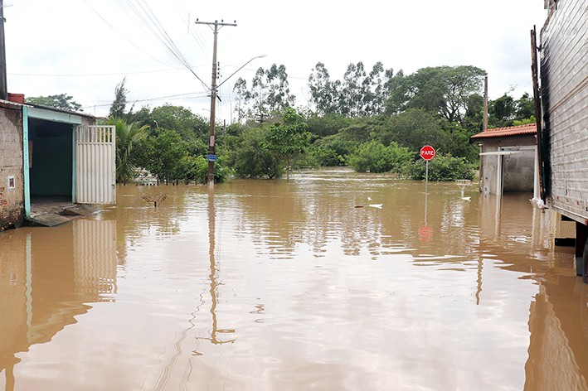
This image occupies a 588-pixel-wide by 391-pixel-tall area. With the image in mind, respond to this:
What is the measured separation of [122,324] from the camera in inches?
231

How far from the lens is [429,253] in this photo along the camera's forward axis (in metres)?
10.3

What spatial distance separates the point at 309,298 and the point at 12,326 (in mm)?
3365

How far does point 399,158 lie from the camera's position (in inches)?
1962

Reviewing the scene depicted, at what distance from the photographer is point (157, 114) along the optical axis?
60.6m

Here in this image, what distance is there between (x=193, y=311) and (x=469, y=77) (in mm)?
58981

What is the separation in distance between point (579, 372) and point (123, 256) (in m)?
7.47

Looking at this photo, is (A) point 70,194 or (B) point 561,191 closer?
(B) point 561,191

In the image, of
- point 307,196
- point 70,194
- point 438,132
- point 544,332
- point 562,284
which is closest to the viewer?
point 544,332

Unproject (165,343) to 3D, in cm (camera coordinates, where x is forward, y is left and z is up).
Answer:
(529, 123, -142)

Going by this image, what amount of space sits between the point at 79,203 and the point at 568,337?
47.5ft

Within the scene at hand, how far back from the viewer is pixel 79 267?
878cm

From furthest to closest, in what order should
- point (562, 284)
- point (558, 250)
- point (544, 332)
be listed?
1. point (558, 250)
2. point (562, 284)
3. point (544, 332)

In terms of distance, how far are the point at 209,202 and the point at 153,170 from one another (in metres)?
11.0

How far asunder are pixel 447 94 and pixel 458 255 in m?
54.2

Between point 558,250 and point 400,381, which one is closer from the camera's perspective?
point 400,381

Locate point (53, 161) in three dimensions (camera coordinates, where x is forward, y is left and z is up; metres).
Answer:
(19.17, 8.34, 1.19)

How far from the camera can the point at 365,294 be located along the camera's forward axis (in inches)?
284

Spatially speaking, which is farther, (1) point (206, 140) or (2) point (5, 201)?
(1) point (206, 140)

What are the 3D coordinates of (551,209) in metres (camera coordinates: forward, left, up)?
(9.46, -4.41, -0.23)

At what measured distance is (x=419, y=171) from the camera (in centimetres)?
4072

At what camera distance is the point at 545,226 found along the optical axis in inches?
559

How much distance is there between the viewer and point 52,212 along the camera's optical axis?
48.2 feet
